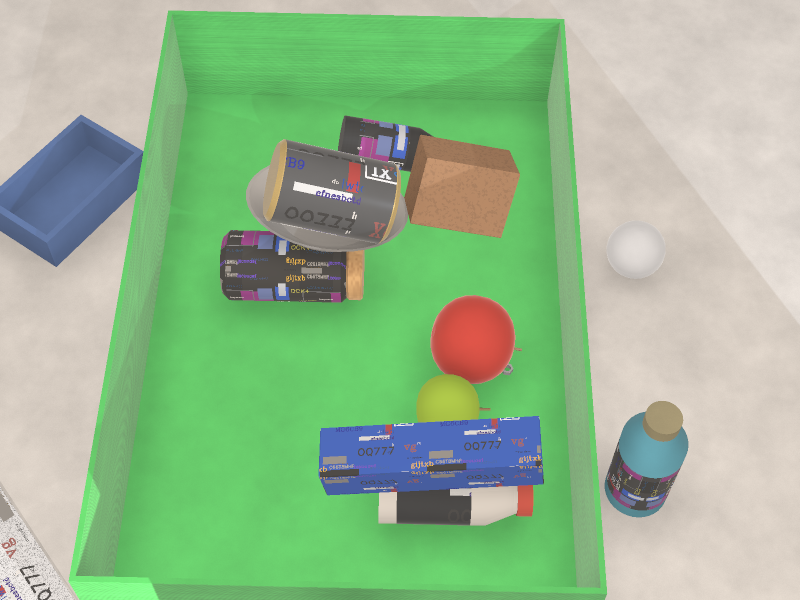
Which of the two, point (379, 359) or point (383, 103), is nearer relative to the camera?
point (379, 359)

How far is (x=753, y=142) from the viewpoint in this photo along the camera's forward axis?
4.306 ft

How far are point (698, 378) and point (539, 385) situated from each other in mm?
150

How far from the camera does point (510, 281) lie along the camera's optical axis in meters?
1.21

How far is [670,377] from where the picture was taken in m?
1.15

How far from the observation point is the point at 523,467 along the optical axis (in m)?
0.99

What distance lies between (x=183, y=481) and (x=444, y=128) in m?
0.48

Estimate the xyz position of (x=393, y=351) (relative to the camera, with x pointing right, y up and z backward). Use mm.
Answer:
(-6, -49, -1162)

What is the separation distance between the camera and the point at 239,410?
1.13 metres

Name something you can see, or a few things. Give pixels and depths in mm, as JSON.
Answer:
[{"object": "can", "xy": [331, 192], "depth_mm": 1066}, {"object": "bottle", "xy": [380, 140], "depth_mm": 1191}]

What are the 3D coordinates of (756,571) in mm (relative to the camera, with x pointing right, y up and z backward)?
(304, -231, -1050)

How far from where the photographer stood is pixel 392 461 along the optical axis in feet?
3.29

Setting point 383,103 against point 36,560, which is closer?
point 383,103

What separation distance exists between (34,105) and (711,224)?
72.9 cm

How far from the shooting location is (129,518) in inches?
42.02

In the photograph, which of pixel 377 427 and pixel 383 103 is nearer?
pixel 377 427

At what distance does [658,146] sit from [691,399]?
1.002 feet

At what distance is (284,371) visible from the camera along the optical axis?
45.25 inches
